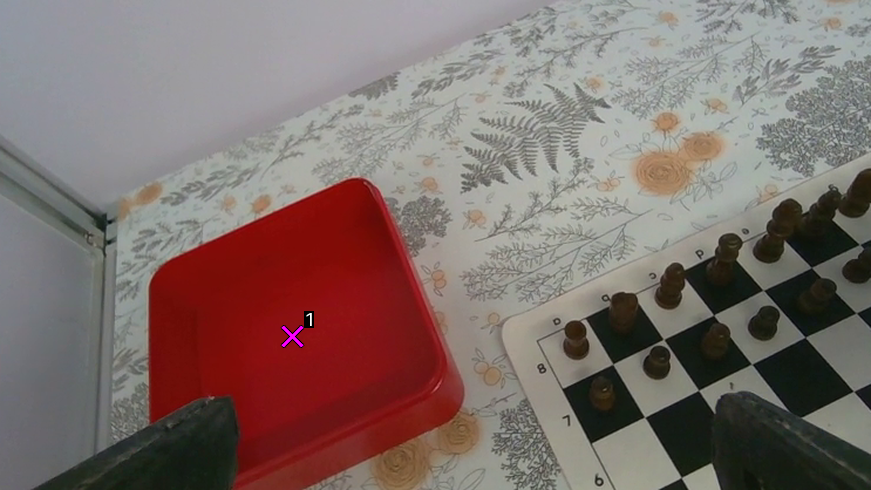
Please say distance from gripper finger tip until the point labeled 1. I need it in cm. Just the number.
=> 32.1
